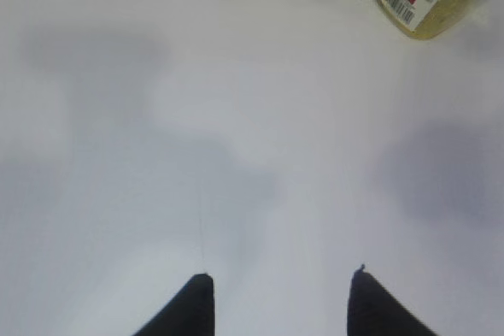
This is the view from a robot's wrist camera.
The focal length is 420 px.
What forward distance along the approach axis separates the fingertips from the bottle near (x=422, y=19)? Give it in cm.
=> 18.4 cm
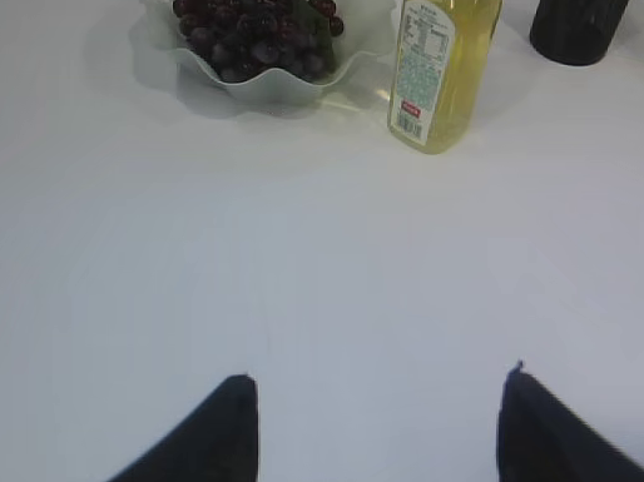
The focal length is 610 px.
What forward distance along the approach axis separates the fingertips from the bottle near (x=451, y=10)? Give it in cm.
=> 34.4 cm
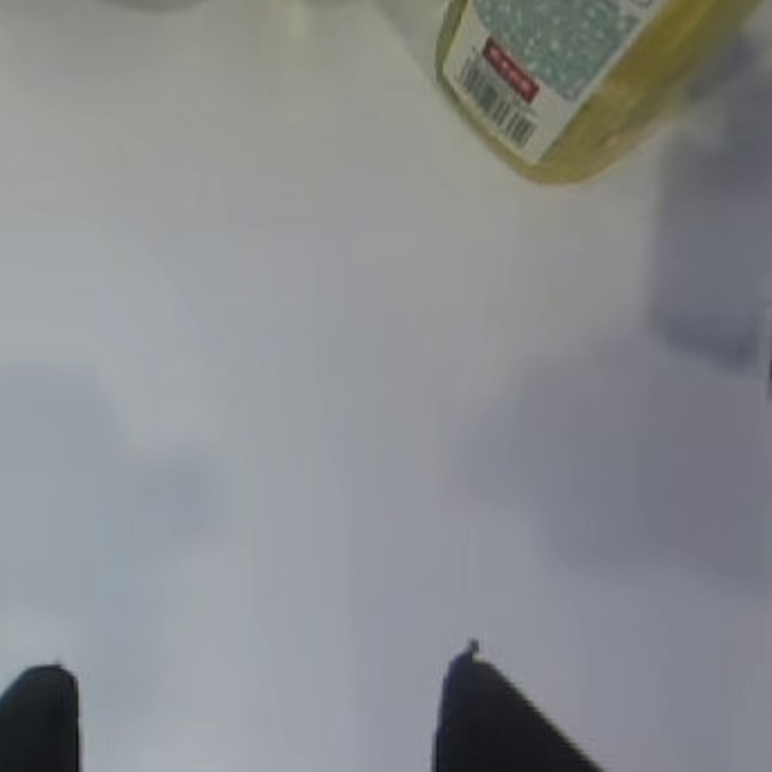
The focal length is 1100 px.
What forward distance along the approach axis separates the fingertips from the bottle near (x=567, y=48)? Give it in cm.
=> 16.4 cm
